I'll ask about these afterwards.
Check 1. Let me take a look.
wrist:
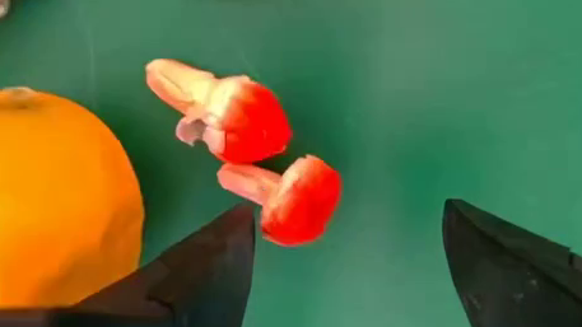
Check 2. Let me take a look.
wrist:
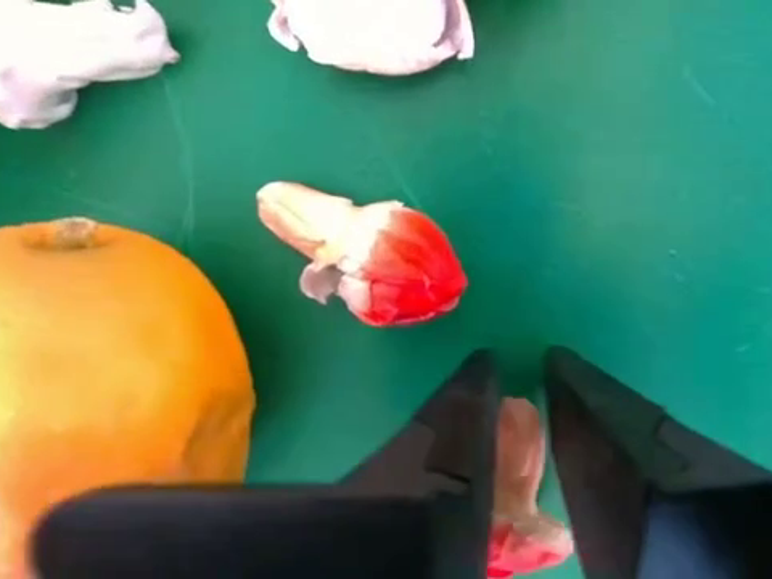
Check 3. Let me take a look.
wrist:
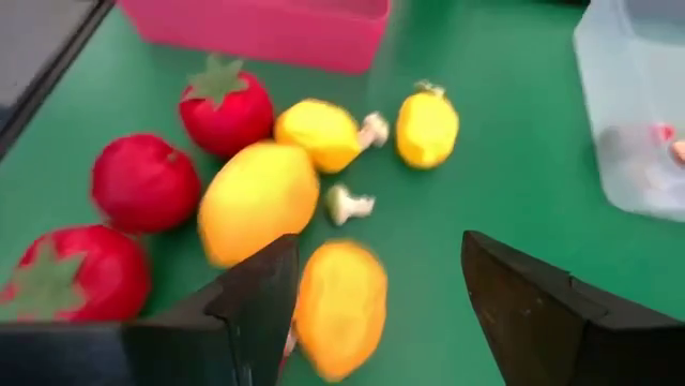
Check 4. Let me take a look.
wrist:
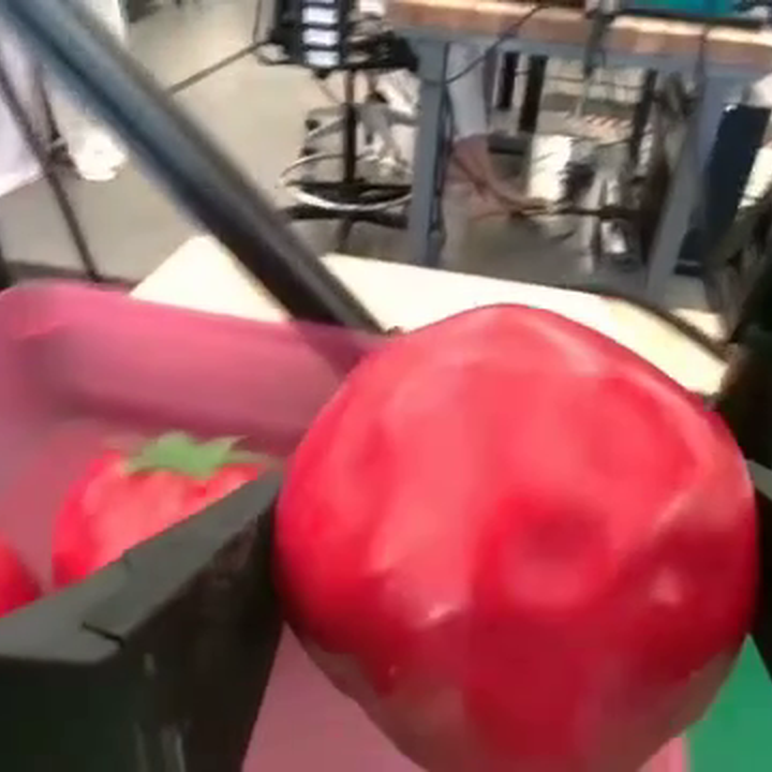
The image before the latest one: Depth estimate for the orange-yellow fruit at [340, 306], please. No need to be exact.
Approx. 20 cm
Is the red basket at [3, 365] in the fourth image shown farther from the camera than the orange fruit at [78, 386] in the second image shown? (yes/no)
Yes
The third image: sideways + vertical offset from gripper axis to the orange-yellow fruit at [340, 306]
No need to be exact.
Left by 1 cm, down by 8 cm
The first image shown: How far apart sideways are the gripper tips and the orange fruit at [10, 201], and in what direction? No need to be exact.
Left by 7 cm
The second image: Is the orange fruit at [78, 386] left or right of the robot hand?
Left
